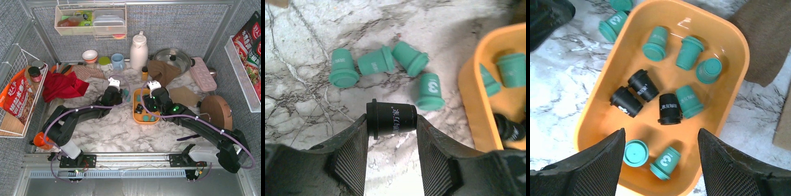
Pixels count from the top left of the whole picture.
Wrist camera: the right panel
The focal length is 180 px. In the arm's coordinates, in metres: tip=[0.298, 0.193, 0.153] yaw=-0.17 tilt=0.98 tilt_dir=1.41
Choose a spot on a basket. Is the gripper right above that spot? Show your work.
Basket: at (737, 88)
Where the gripper would land: (662, 133)
Offset right in the image ≈ 0.093 m
Offset up in the image ≈ 0.055 m
Image right, in the arm's axes = (cos(yaw), sin(yaw)) = (cos(-0.17), sin(-0.17)) = (0.986, -0.169)
Image up, in the arm's axes = (-sin(yaw), cos(yaw)) = (0.169, 0.986)
Move = offset right × image right + offset up × image up = 0.093 × (0.986, -0.169) + 0.055 × (0.169, 0.986) = (0.101, 0.039) m
Goal = tip + move = (0.298, 0.193) + (0.101, 0.039) = (0.399, 0.232) m
Distance to move = √(0.101² + 0.039²) = 0.108 m
Lined up (within 0.02 m)? 0.108 ≥ 0.02, so no
